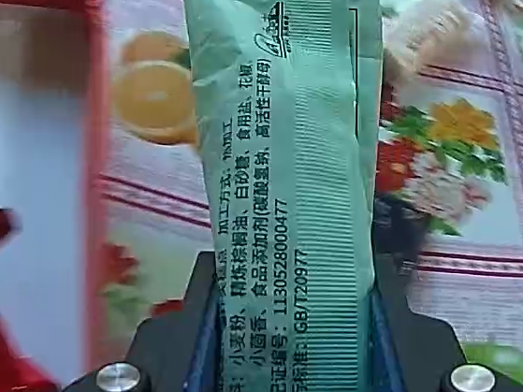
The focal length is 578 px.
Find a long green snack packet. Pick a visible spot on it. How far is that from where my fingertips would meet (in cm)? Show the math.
Where the fingertips would meet: at (294, 270), depth ≈ 13.1 cm
Long green snack packet: at (291, 142), depth ≈ 11.1 cm
Forward = object depth - fingertip depth = 11.1 - 13.1 = -2.0 cm
Right of the fingertips ≈ 0.0 cm
Down from the fingertips ≈ -3.0 cm
Straight-line distance = √(forward² + right² + down²) = √((-2.0)² + 0.0² + (-3.0)²) = 3.6 cm
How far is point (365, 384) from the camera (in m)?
0.098
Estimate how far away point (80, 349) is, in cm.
16.1
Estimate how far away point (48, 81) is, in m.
0.210
